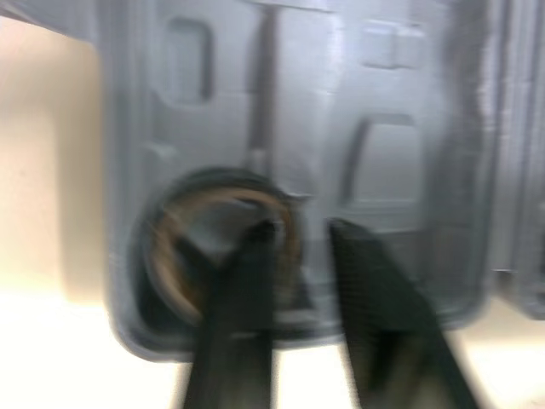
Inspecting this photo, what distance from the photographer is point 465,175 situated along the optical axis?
117 millimetres

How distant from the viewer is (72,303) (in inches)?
3.92

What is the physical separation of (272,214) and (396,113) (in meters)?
0.06

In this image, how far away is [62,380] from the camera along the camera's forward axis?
0.10 metres

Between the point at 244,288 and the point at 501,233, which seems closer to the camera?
the point at 244,288

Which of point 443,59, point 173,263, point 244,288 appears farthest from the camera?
point 443,59

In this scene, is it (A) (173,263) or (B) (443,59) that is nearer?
(A) (173,263)

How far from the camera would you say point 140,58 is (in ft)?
0.29

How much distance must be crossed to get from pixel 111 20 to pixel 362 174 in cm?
8.3

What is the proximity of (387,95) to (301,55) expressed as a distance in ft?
0.11

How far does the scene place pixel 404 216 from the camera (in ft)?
0.39

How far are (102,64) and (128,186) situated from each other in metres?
0.03

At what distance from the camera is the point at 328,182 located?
4.30 inches

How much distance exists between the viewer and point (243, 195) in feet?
0.30

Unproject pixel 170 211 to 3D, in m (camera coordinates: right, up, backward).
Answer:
(-0.027, -0.002, -0.090)

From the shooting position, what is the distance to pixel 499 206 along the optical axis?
116 mm

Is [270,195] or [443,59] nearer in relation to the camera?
[270,195]

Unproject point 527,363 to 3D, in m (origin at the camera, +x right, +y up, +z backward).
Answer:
(0.112, -0.070, -0.146)

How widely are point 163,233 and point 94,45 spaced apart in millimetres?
48

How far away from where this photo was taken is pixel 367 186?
112 millimetres

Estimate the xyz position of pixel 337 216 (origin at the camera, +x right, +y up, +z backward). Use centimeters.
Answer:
(2.1, -0.4, -11.1)

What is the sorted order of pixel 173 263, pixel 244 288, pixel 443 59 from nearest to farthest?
1. pixel 244 288
2. pixel 173 263
3. pixel 443 59

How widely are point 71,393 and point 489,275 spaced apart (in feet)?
0.47
